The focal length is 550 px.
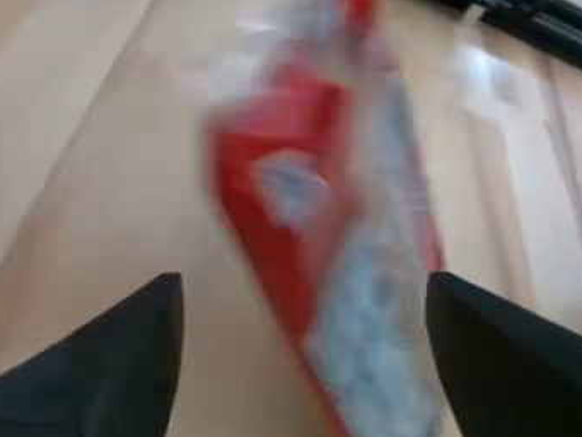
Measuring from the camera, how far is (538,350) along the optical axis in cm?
7.4

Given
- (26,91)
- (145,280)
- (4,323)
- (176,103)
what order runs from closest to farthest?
(4,323) → (145,280) → (26,91) → (176,103)

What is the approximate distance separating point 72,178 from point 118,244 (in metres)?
0.03

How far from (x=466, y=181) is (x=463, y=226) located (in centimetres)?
3.6

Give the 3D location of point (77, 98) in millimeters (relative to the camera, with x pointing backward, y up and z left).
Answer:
(-231, 52, 92)

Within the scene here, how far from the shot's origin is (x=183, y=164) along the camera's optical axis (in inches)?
9.26

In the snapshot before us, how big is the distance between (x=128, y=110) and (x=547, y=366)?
8.19 inches

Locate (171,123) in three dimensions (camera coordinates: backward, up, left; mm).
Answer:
(-245, 43, 54)

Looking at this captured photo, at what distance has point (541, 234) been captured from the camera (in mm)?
316

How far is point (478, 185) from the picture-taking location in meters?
0.32

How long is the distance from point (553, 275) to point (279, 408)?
182mm

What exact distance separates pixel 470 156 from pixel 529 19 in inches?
7.47

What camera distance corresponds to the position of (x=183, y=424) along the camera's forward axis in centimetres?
17.4

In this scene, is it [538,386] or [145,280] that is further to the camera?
[145,280]

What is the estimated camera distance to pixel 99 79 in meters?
0.24

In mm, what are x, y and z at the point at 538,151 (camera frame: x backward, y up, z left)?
(-368, 44, -161)

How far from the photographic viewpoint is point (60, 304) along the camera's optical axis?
7.02 inches

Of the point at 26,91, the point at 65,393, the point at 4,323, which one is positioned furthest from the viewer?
the point at 26,91

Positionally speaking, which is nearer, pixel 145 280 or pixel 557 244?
pixel 145 280

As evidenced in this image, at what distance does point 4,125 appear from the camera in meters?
0.21

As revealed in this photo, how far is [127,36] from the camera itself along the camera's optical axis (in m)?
0.27

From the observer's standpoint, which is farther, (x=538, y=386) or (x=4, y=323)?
(x=4, y=323)

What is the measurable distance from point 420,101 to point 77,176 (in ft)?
0.72
